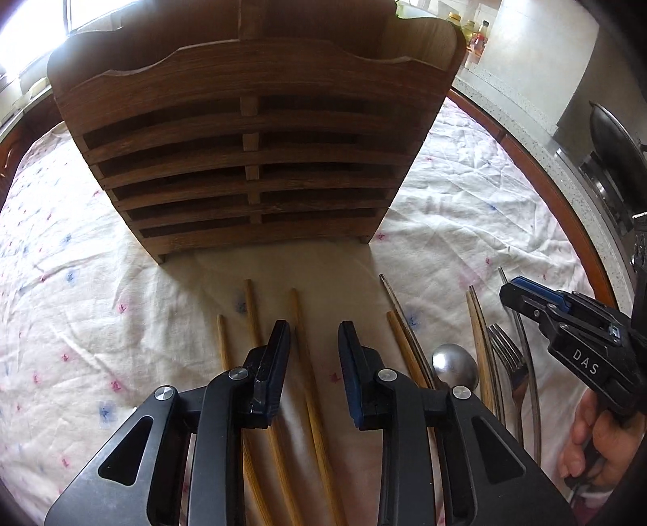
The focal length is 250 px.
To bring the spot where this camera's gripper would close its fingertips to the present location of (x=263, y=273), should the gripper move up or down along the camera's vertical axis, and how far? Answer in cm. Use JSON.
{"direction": "up", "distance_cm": 3.0}

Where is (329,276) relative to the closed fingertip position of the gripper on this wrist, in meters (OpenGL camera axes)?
(0.011, 0.028, -0.014)

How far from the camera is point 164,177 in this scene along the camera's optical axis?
0.09 meters

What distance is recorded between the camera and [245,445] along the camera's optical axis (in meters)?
0.09

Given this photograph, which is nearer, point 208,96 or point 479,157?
point 208,96

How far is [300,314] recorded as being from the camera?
0.13 metres

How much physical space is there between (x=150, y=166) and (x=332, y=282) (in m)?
0.11

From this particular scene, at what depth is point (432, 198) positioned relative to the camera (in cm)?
19.3

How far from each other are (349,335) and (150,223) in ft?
0.36

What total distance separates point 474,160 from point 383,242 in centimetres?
21.0

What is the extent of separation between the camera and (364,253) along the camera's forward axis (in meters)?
0.16

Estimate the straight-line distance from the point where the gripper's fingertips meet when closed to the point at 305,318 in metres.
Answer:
0.007

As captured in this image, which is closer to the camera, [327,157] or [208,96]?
[208,96]

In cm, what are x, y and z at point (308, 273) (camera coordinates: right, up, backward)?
(-0.2, -0.5, -14.4)

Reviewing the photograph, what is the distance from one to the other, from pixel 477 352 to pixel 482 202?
0.15m

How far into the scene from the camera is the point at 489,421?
49 millimetres

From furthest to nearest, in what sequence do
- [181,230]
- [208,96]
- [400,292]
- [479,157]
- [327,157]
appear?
1. [479,157]
2. [400,292]
3. [181,230]
4. [327,157]
5. [208,96]

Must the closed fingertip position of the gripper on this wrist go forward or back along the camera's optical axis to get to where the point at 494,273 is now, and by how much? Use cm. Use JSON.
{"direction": "forward", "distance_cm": 3.3}

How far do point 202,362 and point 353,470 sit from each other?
3.75 inches

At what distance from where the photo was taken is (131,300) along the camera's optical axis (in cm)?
11.9

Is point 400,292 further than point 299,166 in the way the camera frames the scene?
Yes

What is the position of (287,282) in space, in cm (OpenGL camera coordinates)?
(-1.3, -0.9, -13.9)

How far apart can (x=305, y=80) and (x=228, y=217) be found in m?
0.07

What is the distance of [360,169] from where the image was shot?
106 mm

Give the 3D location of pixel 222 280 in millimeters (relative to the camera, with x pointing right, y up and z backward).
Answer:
(-50, -8, -134)

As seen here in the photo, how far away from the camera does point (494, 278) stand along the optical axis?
0.527 feet

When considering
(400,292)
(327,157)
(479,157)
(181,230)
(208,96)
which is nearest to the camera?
(208,96)
